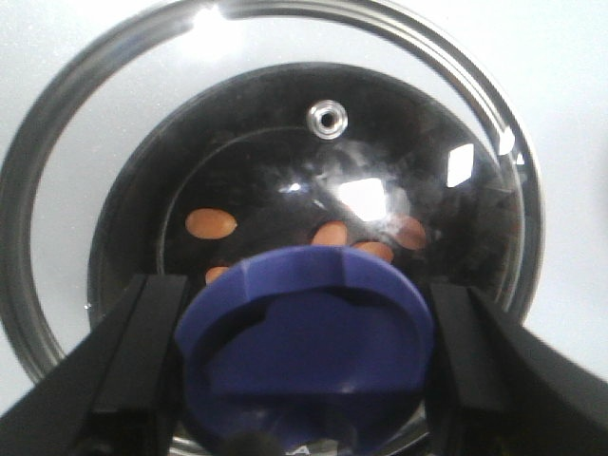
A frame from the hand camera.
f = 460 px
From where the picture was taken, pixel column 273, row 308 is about 9.0 cm away.
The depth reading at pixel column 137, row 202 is 20.4 cm.
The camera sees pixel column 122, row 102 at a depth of 26.1 cm.
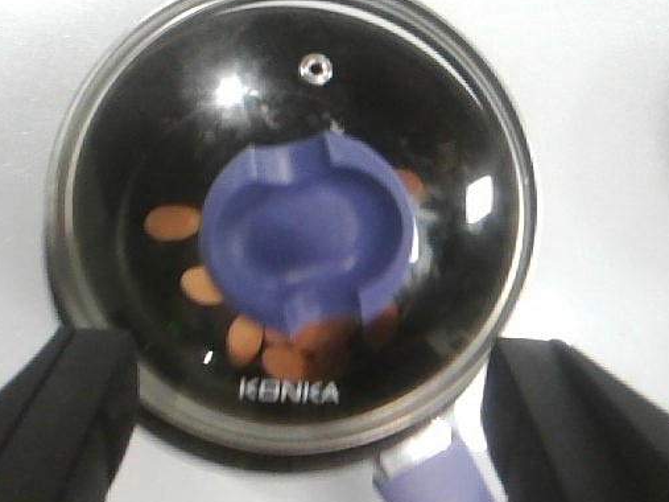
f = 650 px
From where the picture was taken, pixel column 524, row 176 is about 23.2 cm away.
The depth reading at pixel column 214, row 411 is 22.9 cm.
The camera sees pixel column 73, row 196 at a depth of 21.3 cm.
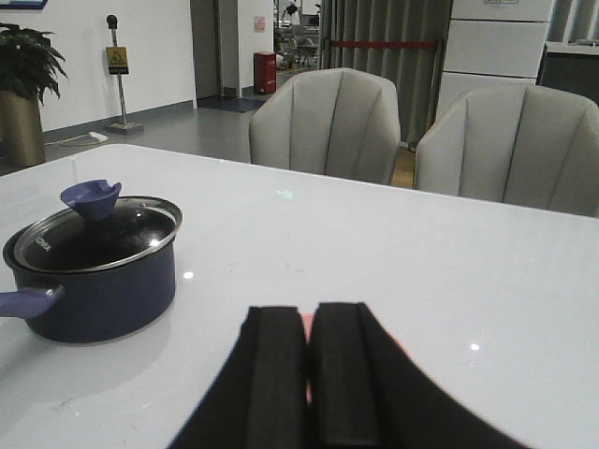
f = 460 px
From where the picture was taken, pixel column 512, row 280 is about 61.6 cm away.
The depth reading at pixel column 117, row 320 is 46.6 cm.
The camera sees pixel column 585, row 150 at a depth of 112.9 cm.
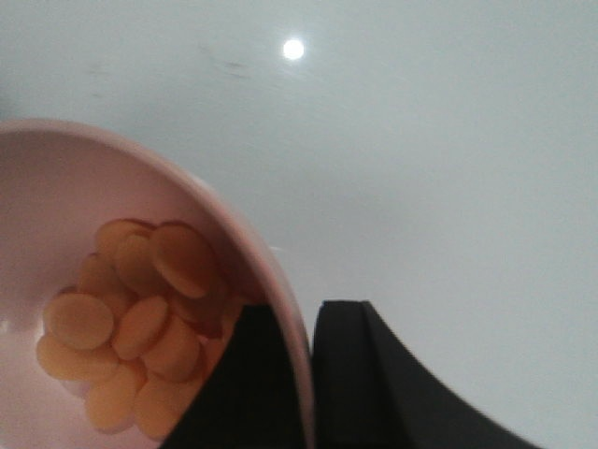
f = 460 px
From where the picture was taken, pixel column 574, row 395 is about 24.4 cm away.
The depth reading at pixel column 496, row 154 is 26.7 cm.
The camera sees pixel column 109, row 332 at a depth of 15.7 cm.
